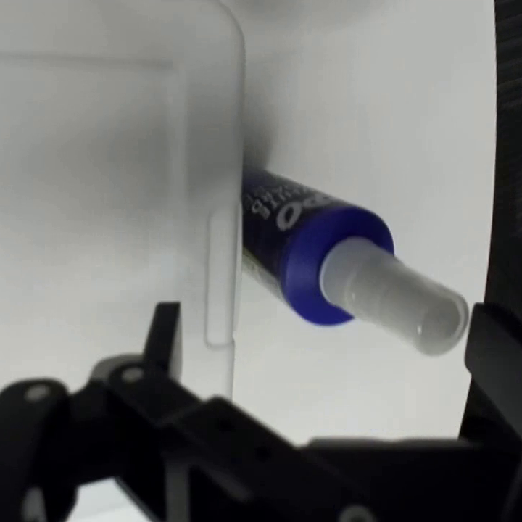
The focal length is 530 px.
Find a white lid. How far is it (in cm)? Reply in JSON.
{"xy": [372, 285], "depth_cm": 18.2}
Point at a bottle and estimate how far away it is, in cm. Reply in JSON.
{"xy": [320, 259], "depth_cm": 20.5}
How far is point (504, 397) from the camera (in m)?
0.139
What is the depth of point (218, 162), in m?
0.187
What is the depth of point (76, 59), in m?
0.162
